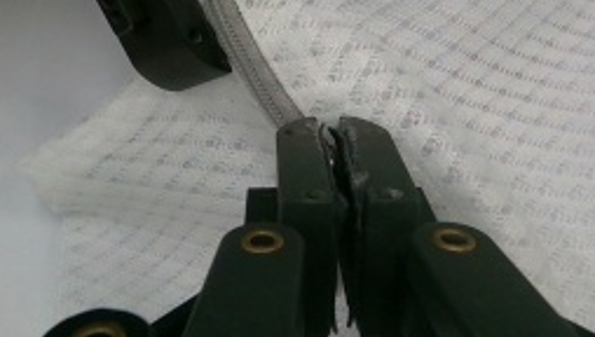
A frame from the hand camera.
1. Camera-to-point at [83, 267] range? (in centimeters)
14.7
2. In this image, which is closer: the point at [139, 162] or the point at [504, 265]?
point at [504, 265]
3. how far is it the grey zipper strip at [256, 78] to the point at [575, 167]
(in centimeters)
9.2
